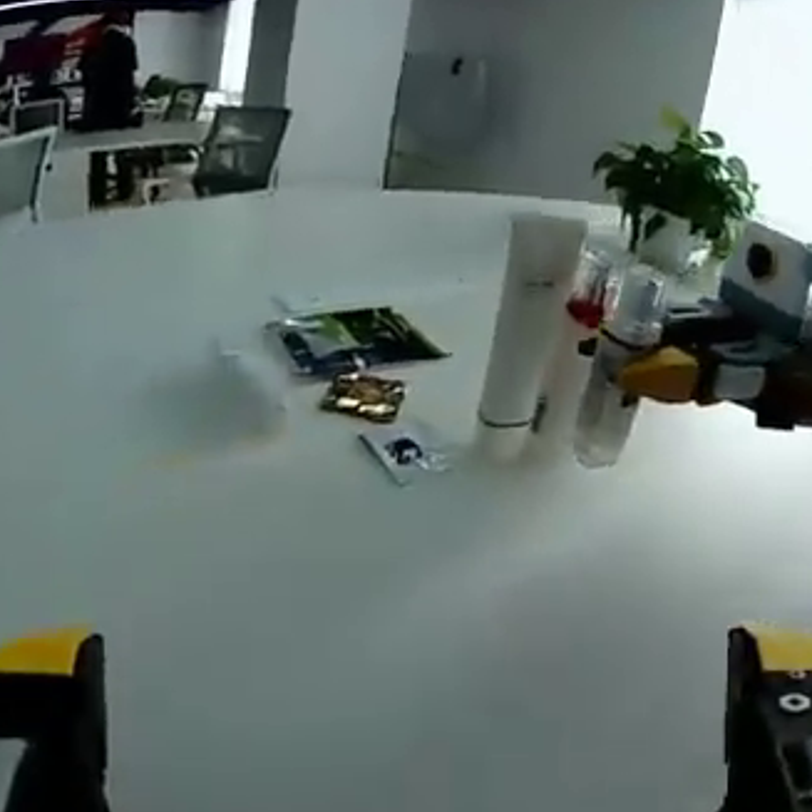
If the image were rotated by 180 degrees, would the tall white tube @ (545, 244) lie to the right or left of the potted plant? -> Right.
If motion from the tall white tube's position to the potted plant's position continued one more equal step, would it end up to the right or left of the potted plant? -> Right.
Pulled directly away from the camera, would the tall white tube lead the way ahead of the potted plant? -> No.
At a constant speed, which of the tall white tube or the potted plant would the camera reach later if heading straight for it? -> The potted plant.
